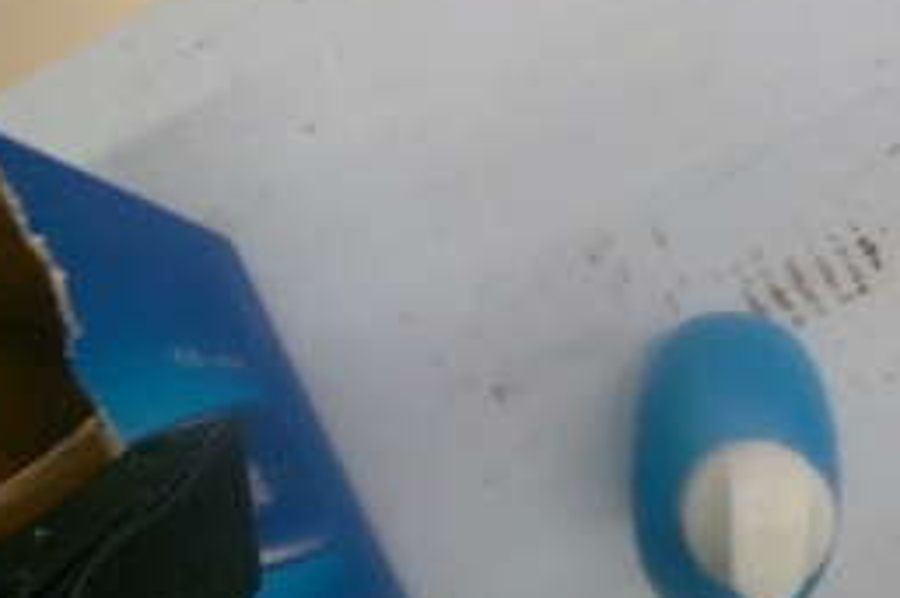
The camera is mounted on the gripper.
For a 70 mm opening, is the white cap located at (758, 519) narrow enough? Answer in JSON.
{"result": true}
How far is the blue bottle located at (733, 449) located from the open blue cardboard box located at (173, 312)? Measure in mm. Answer in JSON.
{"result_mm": 205}
Camera-to-blue bottle located at (733, 449) range? Measure in mm. Answer in JSON.
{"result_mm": 171}
Find the distance between the white cap located at (758, 519) and the white worktop located at (520, 148). Measure in mm. Answer in JSON.
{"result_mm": 248}
